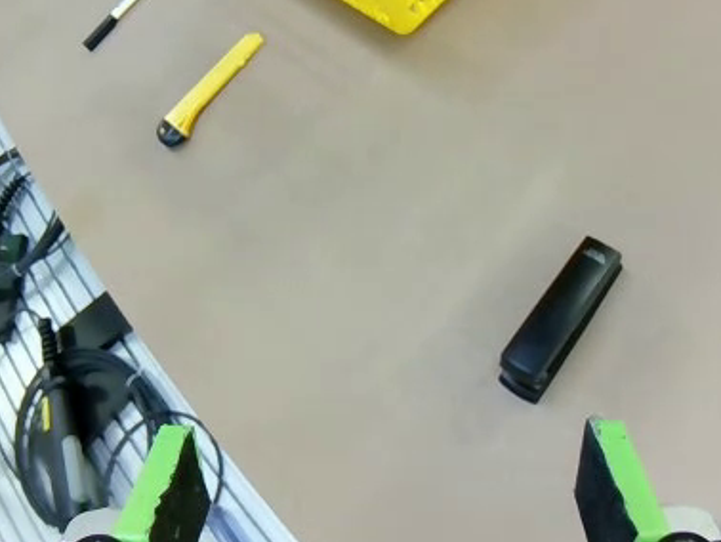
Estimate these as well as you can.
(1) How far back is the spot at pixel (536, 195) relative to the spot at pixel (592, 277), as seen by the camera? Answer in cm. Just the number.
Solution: 8.2
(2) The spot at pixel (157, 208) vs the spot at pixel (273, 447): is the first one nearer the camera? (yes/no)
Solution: No.
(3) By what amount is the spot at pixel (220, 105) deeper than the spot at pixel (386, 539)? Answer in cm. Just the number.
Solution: 20.9
